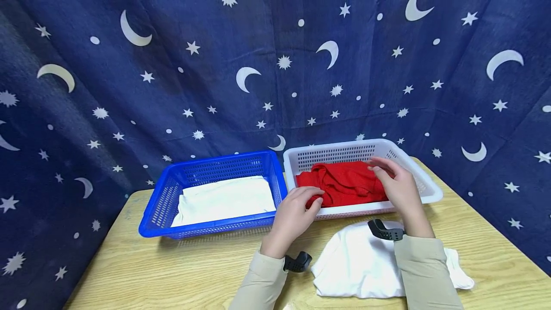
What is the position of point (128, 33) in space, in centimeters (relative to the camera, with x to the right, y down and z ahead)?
(-29.7, -27.7, 41.2)

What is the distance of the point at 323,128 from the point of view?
0.61m

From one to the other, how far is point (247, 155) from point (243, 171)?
68 millimetres

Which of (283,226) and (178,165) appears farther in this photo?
(178,165)

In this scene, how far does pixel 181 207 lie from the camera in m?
0.57

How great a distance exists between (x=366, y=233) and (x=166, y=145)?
1.960ft

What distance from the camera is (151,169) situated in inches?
25.84

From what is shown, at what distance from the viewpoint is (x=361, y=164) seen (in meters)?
0.60

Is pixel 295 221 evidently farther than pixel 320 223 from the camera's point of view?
No

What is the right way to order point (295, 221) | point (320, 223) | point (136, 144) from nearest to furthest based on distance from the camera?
1. point (295, 221)
2. point (320, 223)
3. point (136, 144)

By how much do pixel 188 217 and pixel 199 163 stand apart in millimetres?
186

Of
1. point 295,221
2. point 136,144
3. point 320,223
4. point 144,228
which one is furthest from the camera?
point 136,144

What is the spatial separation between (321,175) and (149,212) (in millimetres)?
459

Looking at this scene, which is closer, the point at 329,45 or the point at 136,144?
the point at 329,45

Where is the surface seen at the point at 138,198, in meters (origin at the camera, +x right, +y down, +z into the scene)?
(-0.457, 0.162, 0.680)

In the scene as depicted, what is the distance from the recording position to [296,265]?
14.76 inches

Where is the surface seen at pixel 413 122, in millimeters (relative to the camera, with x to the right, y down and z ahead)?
(444, -115, 638)

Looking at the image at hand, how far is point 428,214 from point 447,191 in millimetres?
135

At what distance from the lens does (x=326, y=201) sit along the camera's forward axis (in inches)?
20.67

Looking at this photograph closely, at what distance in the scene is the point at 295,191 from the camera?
432mm

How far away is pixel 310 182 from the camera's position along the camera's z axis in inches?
21.43

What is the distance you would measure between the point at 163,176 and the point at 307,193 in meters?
0.43

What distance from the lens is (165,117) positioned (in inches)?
21.33
